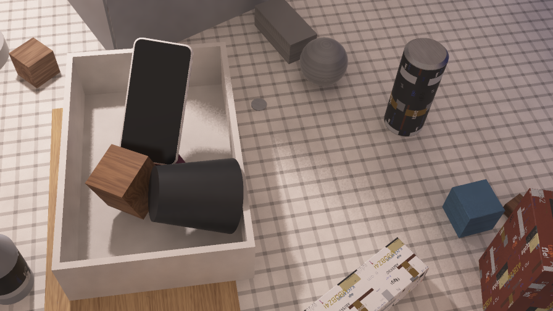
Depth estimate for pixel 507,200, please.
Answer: ~74.9 cm
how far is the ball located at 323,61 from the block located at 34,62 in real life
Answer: ~38.2 cm
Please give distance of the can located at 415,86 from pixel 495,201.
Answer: ~16.3 cm
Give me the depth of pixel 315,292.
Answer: ~66.5 cm
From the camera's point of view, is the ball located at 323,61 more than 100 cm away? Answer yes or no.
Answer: no
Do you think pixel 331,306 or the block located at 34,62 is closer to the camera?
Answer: pixel 331,306
